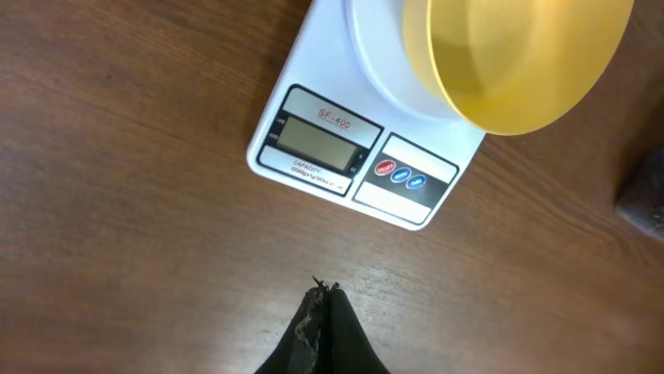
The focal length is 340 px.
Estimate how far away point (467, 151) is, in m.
0.251
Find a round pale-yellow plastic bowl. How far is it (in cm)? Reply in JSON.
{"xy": [510, 56], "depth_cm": 21.0}
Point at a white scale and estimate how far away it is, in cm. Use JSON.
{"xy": [360, 140], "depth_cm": 22.5}
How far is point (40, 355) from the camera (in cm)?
23.2
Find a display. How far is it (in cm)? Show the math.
Location: (305, 139)
Endpoints: (282, 130), (350, 160)
Size in the image = sqrt((350 - 282)^2 + (160 - 130)^2) = 74 px
Actual size ≈ 5.0 cm
Distance = focal length * actual size / size in the image = 340 * 5.0 / 74 = 23.0 cm
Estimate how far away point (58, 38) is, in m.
0.177
